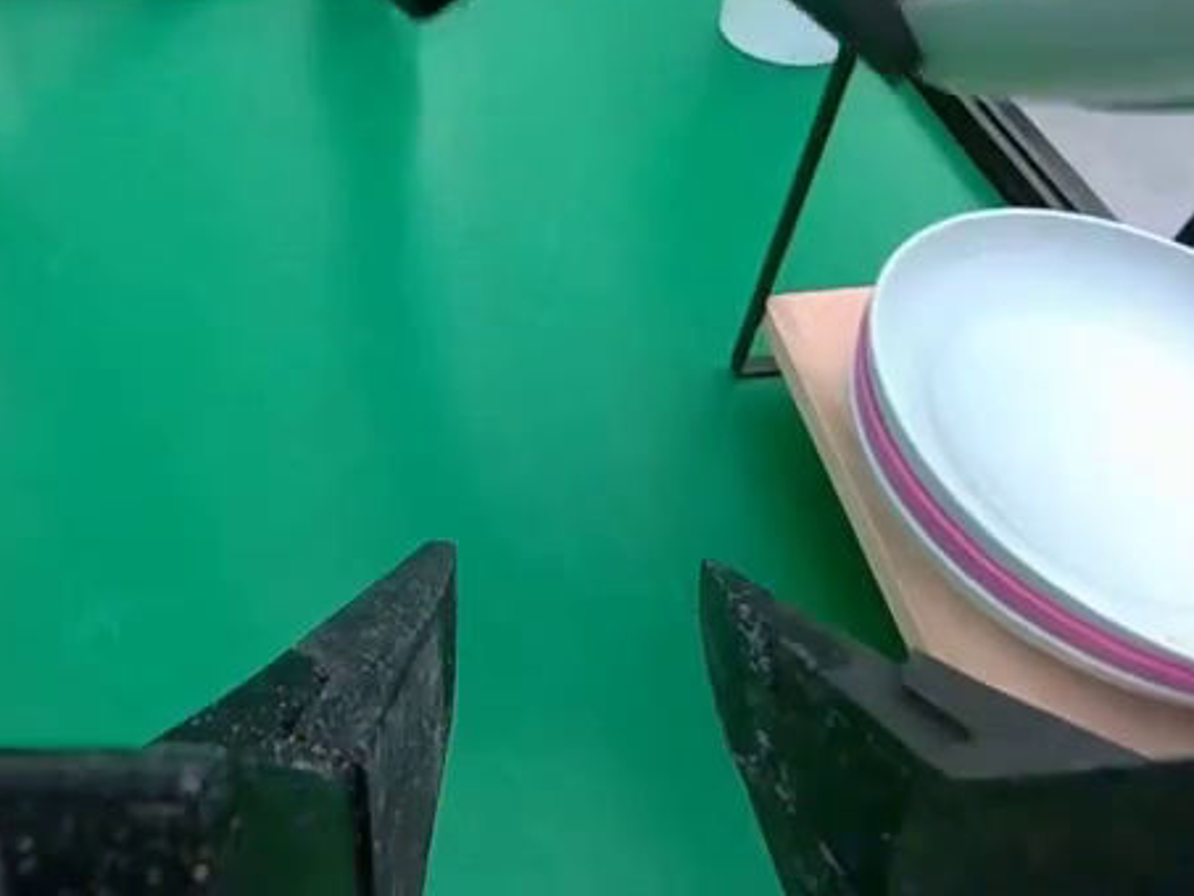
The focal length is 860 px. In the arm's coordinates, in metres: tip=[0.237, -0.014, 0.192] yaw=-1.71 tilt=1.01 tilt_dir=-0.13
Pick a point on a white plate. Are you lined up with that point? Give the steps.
White plate: pixel (1097, 370)
Going straight down, the gripper lands at: (518, 870)
Offset right in the image ~ 0.203 m
Offset up in the image ~ 0.146 m
Image right, in the arm's axes = (cos(yaw), sin(yaw)) = (cos(-1.71), sin(-1.71)) = (-0.139, -0.990)
Image up, in the arm's axes = (-sin(yaw), cos(yaw)) = (0.990, -0.139)
Move = offset right * image right + offset up * image up = 0.203 * (-0.139, -0.990) + 0.146 * (0.990, -0.139) = (0.116, -0.221) m
Target = tip + move = (0.237, -0.014) + (0.116, -0.221) = (0.353, -0.235) m
Length of the move = sqrt(0.116**2 + (-0.221)**2) = 0.250 m
Lined up (within 0.02 m)? 0.250 >= 0.02, so no
